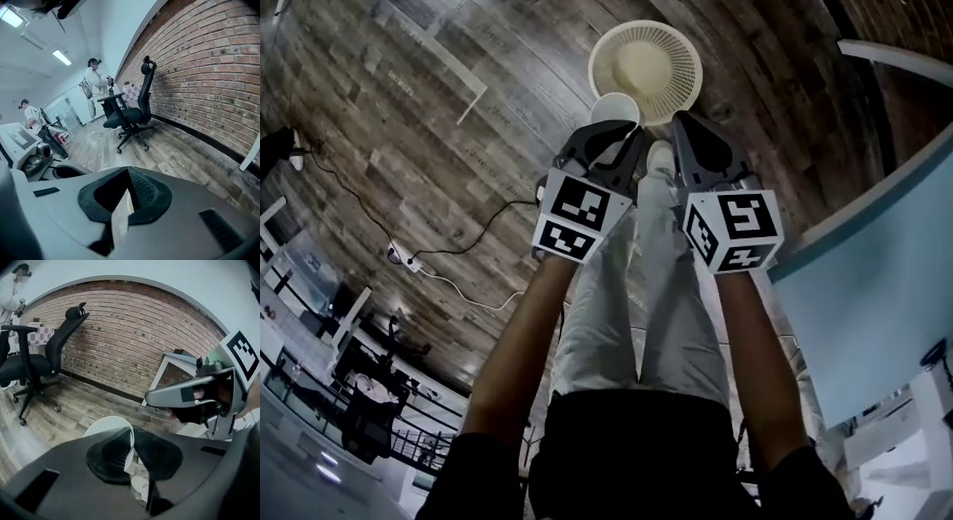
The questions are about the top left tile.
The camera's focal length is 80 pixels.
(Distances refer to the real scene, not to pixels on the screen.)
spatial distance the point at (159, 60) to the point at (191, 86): 527 millimetres.
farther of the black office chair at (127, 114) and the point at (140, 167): The black office chair at (127, 114).
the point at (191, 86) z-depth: 584 millimetres.
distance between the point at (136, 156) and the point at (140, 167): 168 millimetres.
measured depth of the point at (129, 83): 1778 millimetres.
